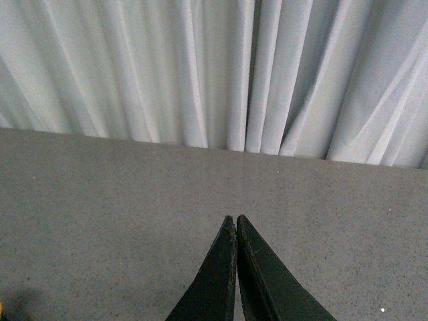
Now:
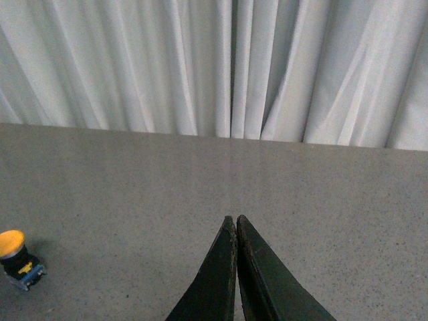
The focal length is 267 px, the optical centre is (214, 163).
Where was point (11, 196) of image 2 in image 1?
out of view
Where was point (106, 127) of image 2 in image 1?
[105, 135]
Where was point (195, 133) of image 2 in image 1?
[205, 145]
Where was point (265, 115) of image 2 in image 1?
[286, 129]
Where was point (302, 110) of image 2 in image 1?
[328, 123]
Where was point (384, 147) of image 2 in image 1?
[418, 168]
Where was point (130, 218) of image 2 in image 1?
[133, 260]
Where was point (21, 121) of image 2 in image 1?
[10, 125]
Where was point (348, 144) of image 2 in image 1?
[378, 163]
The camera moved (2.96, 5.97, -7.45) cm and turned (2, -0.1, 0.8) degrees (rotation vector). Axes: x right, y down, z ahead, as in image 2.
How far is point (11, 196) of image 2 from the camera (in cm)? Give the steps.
Same point in image 1: out of view, so can't triangulate
Depth by eye: about 50.4 cm
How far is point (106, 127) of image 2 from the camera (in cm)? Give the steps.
Same point in image 1: (105, 135)
Lens distortion: small
With the camera's turn undone = (105, 135) rotated by (-2, 0.1, -0.8) degrees = (106, 146)
Shift in y = 146 - 127 = 19 px
Pixels from centre = 146 - 163 = -17 px
Depth = (focal length * move down - pixels from centre * move ahead) / shift = (267 * 5.97 - (-17) * (-7.45)) / 19 = (1593.99 - 126.65) / 19 = 1467.34 / 19 = 77.2 cm
